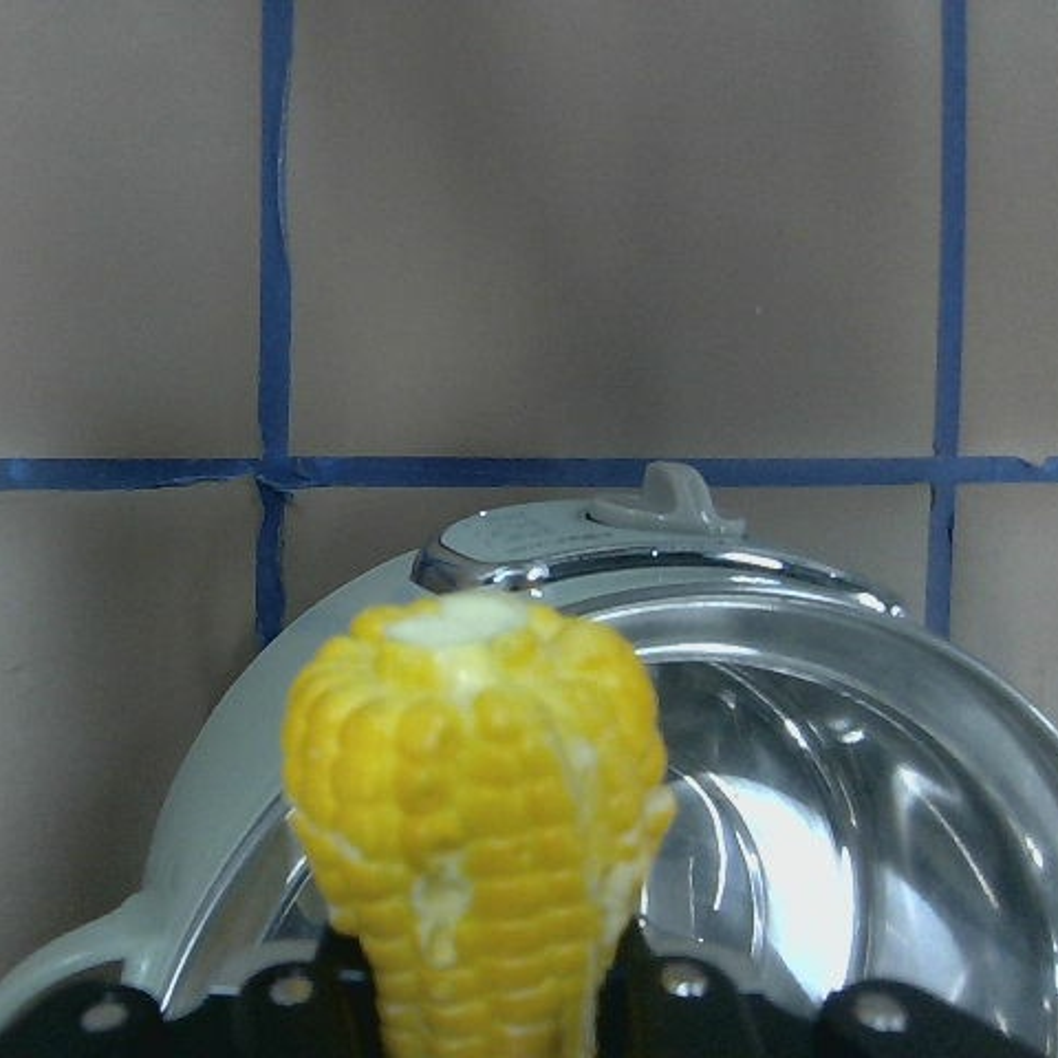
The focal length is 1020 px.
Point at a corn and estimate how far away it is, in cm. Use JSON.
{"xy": [477, 792], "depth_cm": 11.0}
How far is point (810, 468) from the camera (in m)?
0.360
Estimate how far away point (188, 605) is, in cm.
32.8
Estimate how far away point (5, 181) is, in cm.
31.0
